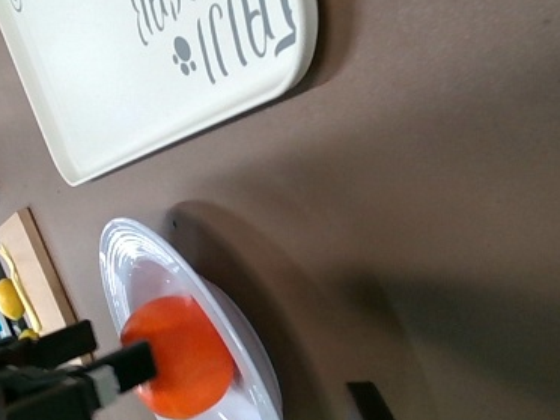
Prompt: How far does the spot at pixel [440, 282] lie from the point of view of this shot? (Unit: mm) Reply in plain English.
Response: Roughly 209mm from the viewpoint.

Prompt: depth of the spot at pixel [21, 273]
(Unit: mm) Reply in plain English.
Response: Close to 948mm.

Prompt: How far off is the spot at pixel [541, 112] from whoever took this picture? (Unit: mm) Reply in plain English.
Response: Its depth is about 156mm.

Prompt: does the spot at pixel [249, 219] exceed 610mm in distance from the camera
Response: no

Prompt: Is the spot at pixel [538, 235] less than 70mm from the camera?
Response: no

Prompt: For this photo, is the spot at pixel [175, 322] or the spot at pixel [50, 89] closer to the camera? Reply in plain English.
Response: Closer: the spot at pixel [175, 322]

